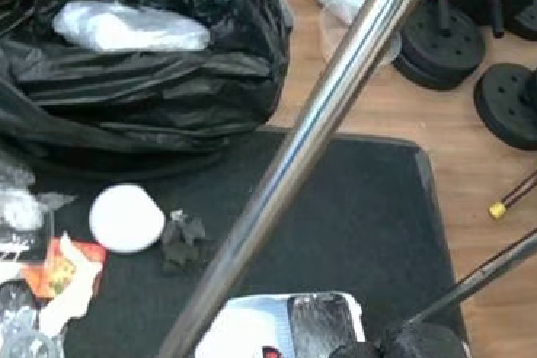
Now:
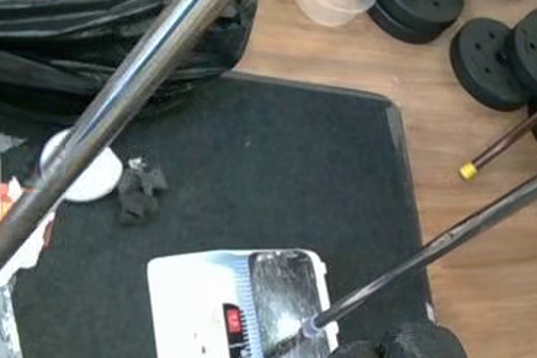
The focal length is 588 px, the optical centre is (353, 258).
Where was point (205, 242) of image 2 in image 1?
[245, 288]
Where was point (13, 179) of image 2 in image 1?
[65, 234]
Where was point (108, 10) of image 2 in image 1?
[152, 76]
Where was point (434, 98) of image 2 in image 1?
[461, 141]
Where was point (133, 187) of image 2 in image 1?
[175, 237]
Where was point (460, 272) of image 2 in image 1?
[495, 310]
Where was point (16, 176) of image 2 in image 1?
[68, 231]
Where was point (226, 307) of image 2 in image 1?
[266, 350]
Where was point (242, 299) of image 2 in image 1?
[281, 342]
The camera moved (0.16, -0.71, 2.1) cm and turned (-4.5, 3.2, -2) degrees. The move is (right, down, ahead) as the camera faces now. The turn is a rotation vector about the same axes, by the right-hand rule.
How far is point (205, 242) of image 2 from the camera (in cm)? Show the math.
Same point in image 1: (245, 288)
Lens distortion: small
Corrected for the turn = (245, 288) rotated by (4.5, -3.2, 2) degrees = (211, 237)
Disparity in x = 211 − 205 = 6 px, too small to triangulate
Estimated depth ≈ 85.1 cm
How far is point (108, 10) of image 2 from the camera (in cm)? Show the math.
Same point in image 1: (152, 76)
Lens distortion: small
Corrected for the turn = (152, 76) rotated by (4.5, -3.2, 2) degrees = (116, 12)
Disparity in x = 116 − 108 = 8 px, too small to triangulate
Estimated depth ≈ 70.1 cm
